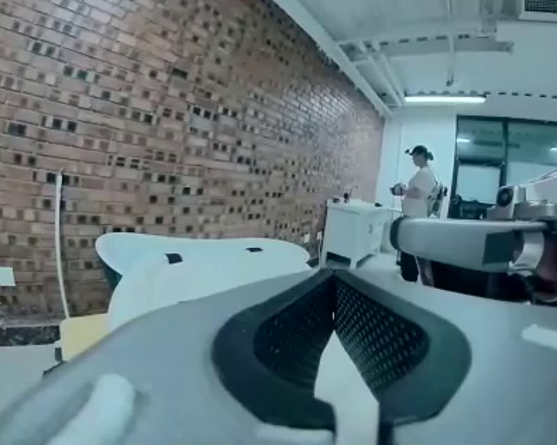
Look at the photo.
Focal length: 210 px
<question>Camera-to-spot at pixel (422,109) range in feet?</question>
<answer>9.8 ft</answer>
<question>Find the depth of the spot at pixel (498,124). In feet, please.</question>
<answer>7.3 ft</answer>
<question>Please report the distance between the lens and the spot at pixel (444,135). In feet, please.</question>
<answer>9.3 ft</answer>
<question>Which object, the spot at pixel (511,247) or the spot at pixel (487,142), has more distance to the camera?</question>
<answer>The spot at pixel (487,142)</answer>
<question>If I drew a straight line from the spot at pixel (422,109) to the spot at pixel (253,135), how long would it be in feet?</question>
<answer>11.6 ft</answer>
<question>How far back from the lens is the spot at pixel (253,135) in feet?</question>
<answer>4.9 ft</answer>
<question>What distance separates the spot at pixel (206,64) from the camera in feet?</question>
<answer>3.5 ft</answer>
